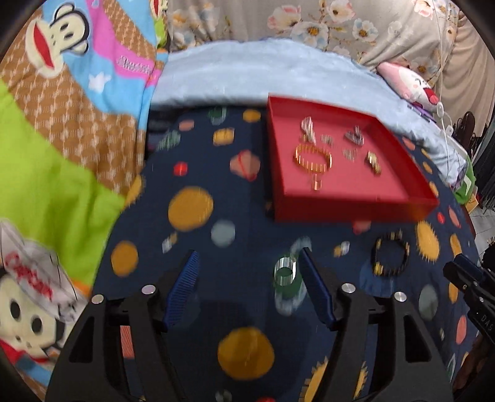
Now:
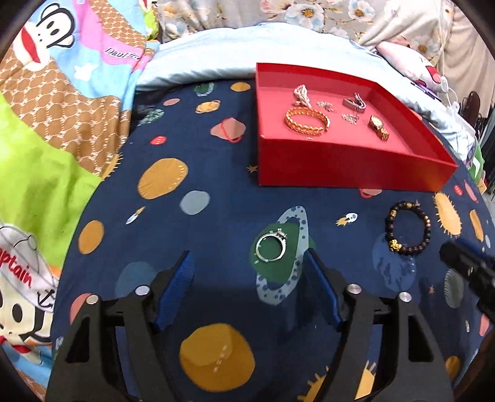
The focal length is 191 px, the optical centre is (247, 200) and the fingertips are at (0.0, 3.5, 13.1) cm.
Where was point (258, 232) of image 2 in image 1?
[275, 262]
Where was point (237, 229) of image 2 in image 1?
[259, 259]
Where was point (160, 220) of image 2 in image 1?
[193, 248]
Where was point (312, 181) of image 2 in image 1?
[317, 219]
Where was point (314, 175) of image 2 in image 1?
[319, 215]
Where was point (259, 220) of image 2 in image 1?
[276, 252]
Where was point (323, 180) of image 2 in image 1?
[325, 218]
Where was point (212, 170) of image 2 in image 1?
[234, 204]
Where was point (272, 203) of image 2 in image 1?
[285, 238]
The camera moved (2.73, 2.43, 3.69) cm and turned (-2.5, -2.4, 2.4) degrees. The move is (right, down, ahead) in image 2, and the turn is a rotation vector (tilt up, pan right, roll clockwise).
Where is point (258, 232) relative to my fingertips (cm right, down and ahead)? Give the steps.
Match in image 1: (275, 262)
Lens distortion: too large to triangulate
Estimated depth ≈ 13.7 cm
Right of the camera = (x - centre x) · depth / focal length = (258 - 247) · 13.7 / 191 = 0.8 cm
Down from the camera = (y - centre y) · depth / focal length = (232 - 200) · 13.7 / 191 = 2.3 cm
Offset = (right, down, depth) - fingertips = (0.8, 2.3, 13.7) - (0.0, 3.5, 13.1) = (0.8, -1.2, 0.6) cm
Would closing now pinch that exact spot? maybe
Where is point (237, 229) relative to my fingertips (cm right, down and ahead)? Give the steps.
Match in image 1: (259, 259)
Lens distortion: small
Without the rotation = (259, 259) rotated by (2.5, 2.4, -2.4) degrees = (269, 249)
Disparity in x = 269 - 237 = 32 px
Pixels from centre = 269 - 247 = 22 px
Depth = (focal length · move right - pixels from centre · move ahead) / disparity = (191 · 2.73 - 22 · 3.69) / 32 = (521.43 - 81.18) / 32 = 440.25 / 32 = 13.8 cm
Right of the camera = (x - centre x) · depth / focal length = (237 - 247) · 13.8 / 191 = -0.7 cm
Down from the camera = (y - centre y) · depth / focal length = (229 - 200) · 13.8 / 191 = 2.1 cm
Offset = (right, down, depth) - fingertips = (-0.7, 2.1, 13.8) - (0.0, 3.5, 13.1) = (-0.7, -1.4, 0.7) cm
Would closing now pinch that exact spot? maybe
